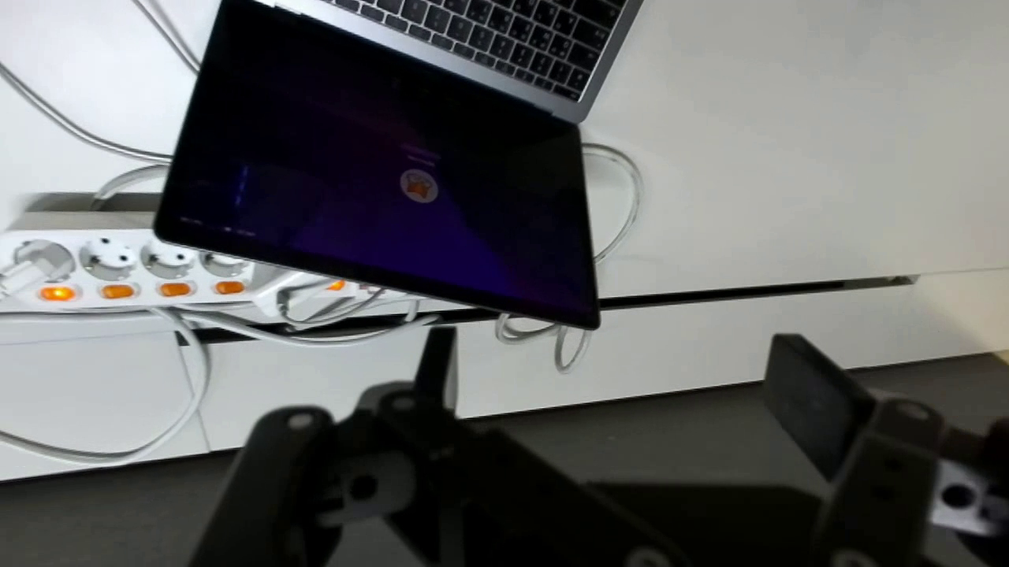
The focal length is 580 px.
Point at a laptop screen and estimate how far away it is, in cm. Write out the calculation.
Pixel: (386, 173)
Endpoints: (186, 116), (587, 200)
Size in the image = sqrt((587 - 186)^2 + (200 - 116)^2) = 410 px
Physical size: about 30.2 cm
Depth = focal length * physical size / size in the image = 580 * 30.2 / 410 = 42.7 cm
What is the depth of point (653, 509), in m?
0.09
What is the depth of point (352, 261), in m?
0.37
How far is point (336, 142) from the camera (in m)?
0.40
